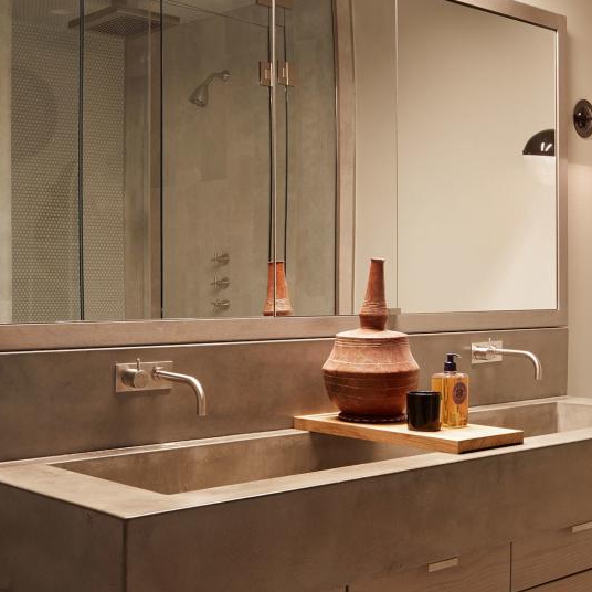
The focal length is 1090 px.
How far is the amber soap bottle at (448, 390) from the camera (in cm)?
229.1
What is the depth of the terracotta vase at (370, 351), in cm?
237.5
